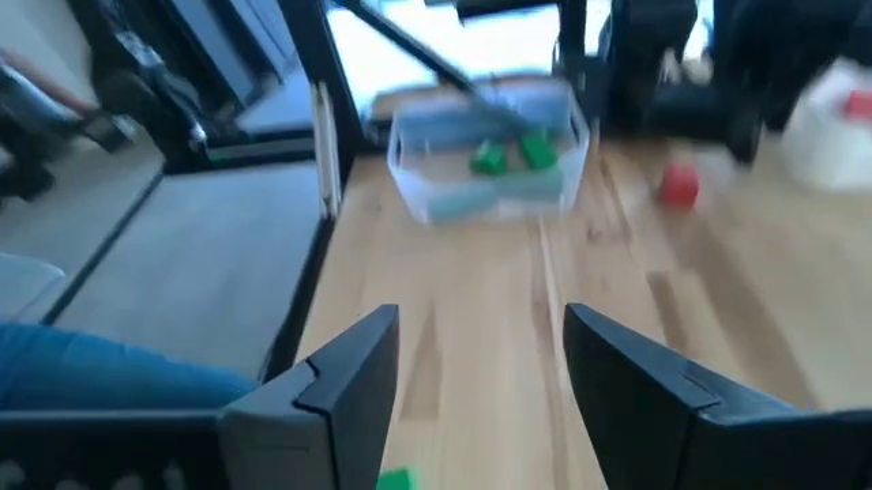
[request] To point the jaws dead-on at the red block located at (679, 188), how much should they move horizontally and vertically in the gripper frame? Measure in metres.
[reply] It's 0.222 metres right and 0.045 metres down.
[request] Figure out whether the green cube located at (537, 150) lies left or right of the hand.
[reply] Right, I think.
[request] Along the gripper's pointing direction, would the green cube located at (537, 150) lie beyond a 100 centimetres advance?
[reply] No.
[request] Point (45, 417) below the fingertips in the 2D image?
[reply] Yes.
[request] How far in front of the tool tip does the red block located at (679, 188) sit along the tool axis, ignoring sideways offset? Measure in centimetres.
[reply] 33.7 centimetres in the pointing direction.
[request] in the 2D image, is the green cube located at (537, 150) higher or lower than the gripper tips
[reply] The green cube located at (537, 150) is higher in the 2D image.
